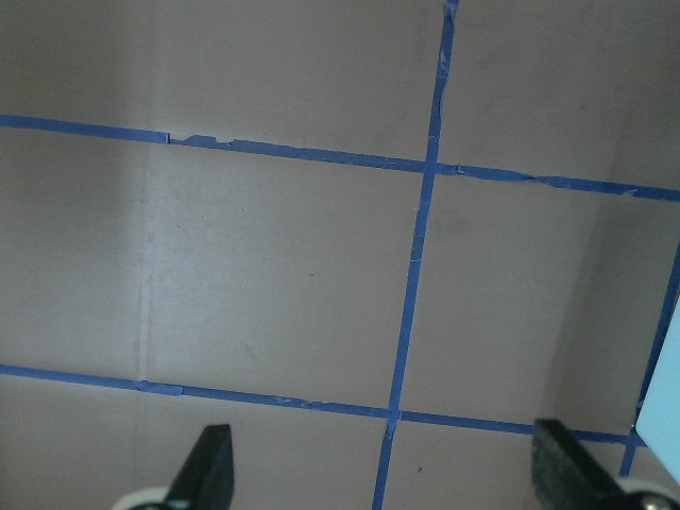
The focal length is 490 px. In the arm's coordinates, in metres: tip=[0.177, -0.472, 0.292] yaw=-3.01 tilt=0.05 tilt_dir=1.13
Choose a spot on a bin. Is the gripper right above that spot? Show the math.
Bin: at (665, 413)
Where the gripper would land: (365, 274)
Error right in the image ≈ 0.264 m
Error up in the image ≈ -0.123 m
Image right, in the arm's axes = (cos(yaw), sin(yaw)) = (cos(-3.01), sin(-3.01)) = (-0.991, -0.131)
Image up, in the arm's axes = (-sin(yaw), cos(yaw)) = (0.131, -0.991)
Move = error right * image right + error up * image up = 0.264 * (-0.991, -0.131) + (-0.123) * (0.131, -0.991) = (-0.278, 0.087) m
Target = tip + move = (0.177, -0.472) + (-0.278, 0.087) = (-0.101, -0.385) m
Length of the move = sqrt((-0.278)^2 + 0.087^2) = 0.291 m
Lined up (within 0.02 m)? 0.291 >= 0.02, so no
